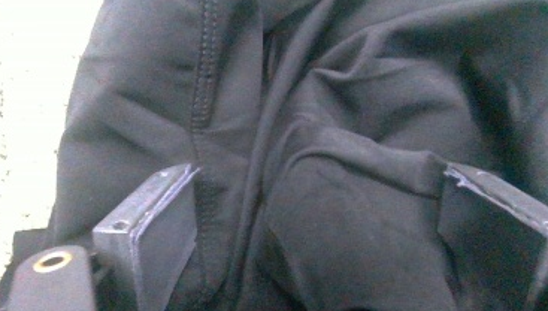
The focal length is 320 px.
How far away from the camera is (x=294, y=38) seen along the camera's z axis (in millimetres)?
134

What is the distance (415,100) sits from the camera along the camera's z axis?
0.365 feet

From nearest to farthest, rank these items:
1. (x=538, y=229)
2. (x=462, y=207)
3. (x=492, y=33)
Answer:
(x=538, y=229) → (x=462, y=207) → (x=492, y=33)

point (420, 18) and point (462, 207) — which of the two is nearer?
point (462, 207)

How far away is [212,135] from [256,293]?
5.2cm

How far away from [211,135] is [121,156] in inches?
1.11

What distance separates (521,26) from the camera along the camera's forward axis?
10.5 centimetres

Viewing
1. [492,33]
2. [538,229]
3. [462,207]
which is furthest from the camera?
[492,33]

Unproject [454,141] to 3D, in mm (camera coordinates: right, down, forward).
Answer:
(61, -5, 107)

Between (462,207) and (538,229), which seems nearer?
(538,229)

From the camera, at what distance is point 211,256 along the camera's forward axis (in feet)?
0.32

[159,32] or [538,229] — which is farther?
[159,32]

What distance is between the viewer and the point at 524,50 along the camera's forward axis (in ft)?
0.35

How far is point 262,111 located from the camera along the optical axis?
0.395 feet

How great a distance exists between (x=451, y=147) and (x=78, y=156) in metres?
0.12

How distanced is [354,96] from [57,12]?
0.15 metres

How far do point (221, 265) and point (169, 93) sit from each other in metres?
0.06

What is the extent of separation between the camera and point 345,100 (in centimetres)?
11.9

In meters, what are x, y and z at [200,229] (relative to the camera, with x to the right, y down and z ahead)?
(-0.022, 0.023, 0.099)

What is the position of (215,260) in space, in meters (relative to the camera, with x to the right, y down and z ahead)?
(-0.017, 0.032, 0.096)

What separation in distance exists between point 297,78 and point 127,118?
0.212 ft

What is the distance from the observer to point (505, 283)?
0.243ft

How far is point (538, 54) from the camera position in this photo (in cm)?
10.4
